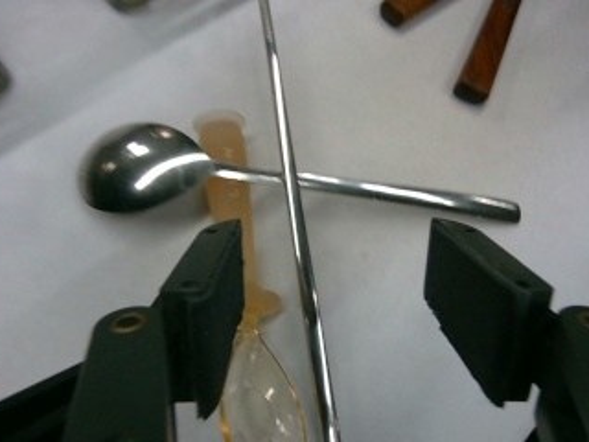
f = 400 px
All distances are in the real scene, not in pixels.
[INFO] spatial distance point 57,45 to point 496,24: 210 millimeters
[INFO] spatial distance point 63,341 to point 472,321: 132 millimeters
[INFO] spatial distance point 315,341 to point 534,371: 86 millimeters
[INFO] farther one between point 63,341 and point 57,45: point 57,45
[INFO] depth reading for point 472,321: 82 millimeters
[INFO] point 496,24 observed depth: 199 millimeters
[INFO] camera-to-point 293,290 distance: 153 millimeters
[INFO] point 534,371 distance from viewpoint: 71 millimeters
